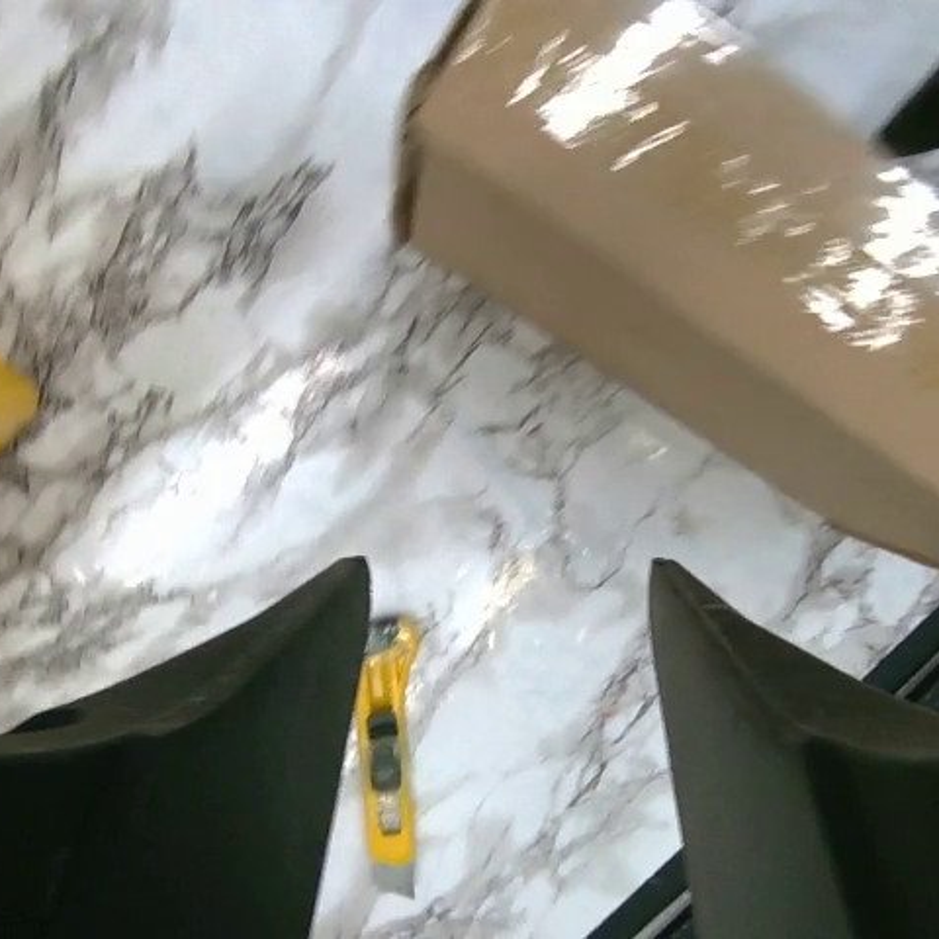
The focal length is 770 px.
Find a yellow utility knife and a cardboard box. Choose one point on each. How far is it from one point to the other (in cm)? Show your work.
Yellow utility knife: at (392, 644), depth: about 36.5 cm
Cardboard box: at (615, 167), depth: about 17.2 cm
Offset in the image plane: about 17.3 cm
Depth offset = 36.5 - 17.2 = 19.3 cm
Distance = sqrt(offset in the image plane^2 + depth offset^2) = sqrt(17.3^2 + 19.3^2) = 25.9 cm
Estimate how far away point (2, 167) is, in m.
0.313
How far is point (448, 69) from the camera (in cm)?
16.4
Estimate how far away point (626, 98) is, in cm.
16.9
